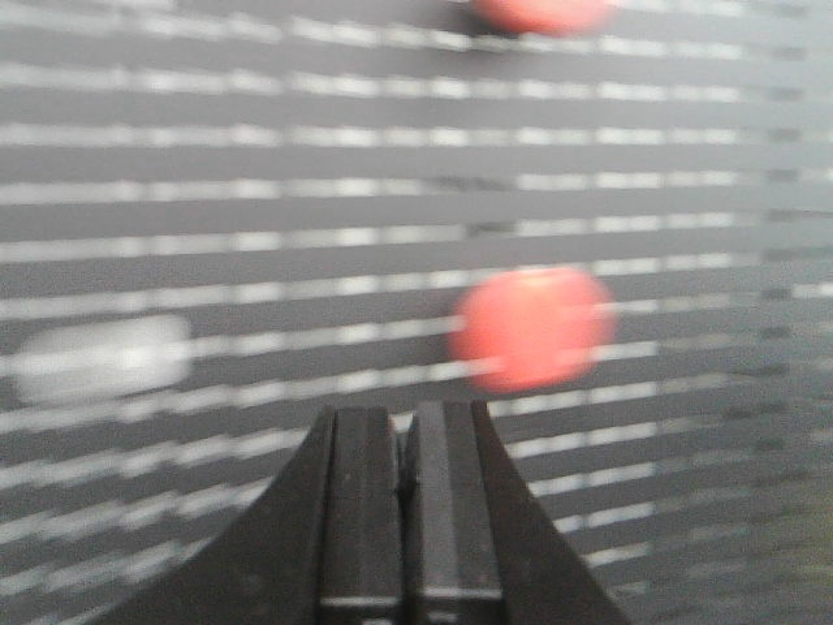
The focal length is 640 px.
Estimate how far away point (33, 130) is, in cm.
17.5
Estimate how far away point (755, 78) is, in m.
0.252
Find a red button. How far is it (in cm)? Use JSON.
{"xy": [536, 326], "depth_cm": 20.4}
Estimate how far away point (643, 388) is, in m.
0.253
